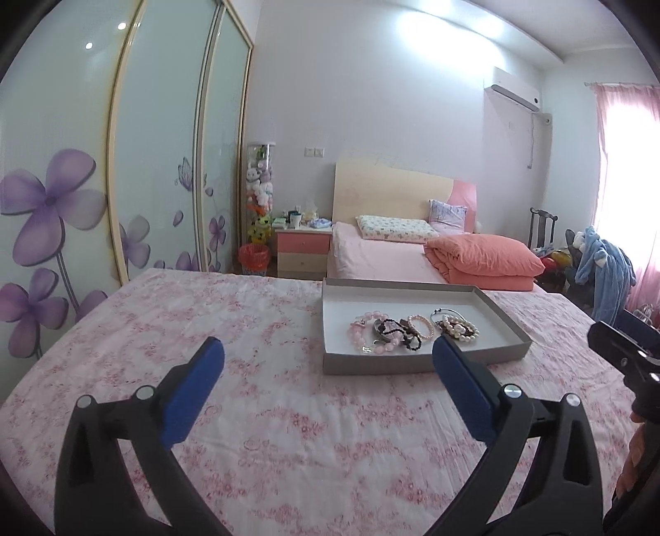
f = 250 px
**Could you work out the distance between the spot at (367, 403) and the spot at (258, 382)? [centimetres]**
12.5

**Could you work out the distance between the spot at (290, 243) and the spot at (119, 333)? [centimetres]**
182.9

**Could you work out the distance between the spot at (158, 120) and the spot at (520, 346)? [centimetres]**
146.8

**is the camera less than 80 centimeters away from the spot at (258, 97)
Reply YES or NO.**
NO

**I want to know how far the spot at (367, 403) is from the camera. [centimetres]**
24.6

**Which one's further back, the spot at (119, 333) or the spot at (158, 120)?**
spot at (158, 120)

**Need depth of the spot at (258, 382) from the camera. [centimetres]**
26.1

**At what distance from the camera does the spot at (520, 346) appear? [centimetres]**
28.5

